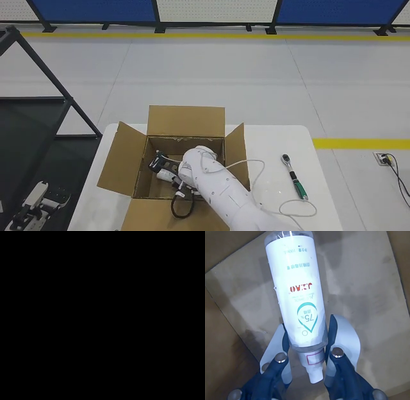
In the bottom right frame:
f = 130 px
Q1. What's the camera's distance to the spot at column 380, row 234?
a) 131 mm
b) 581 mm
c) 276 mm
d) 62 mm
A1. a

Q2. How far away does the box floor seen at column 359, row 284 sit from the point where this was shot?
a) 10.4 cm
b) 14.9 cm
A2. b

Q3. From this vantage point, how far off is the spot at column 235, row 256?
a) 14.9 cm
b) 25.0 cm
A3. a

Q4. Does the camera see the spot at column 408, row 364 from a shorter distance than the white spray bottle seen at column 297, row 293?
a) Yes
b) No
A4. b

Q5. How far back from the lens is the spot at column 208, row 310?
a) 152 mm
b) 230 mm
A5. a

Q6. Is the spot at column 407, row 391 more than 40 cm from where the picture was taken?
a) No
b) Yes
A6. a

